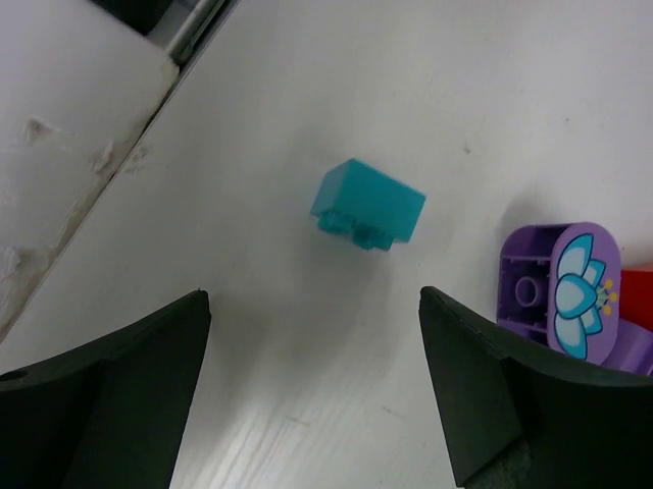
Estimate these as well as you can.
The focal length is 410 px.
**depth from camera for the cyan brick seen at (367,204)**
About 14.1cm.

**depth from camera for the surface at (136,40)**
About 14.5cm.

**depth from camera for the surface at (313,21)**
About 16.5cm.

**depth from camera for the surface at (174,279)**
About 15.1cm.

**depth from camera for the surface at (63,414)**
About 6.8cm.

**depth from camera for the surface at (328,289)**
About 16.8cm.

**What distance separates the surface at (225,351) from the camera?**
That's 15.7cm.

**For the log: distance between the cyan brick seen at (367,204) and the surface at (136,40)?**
I get 10.3cm.

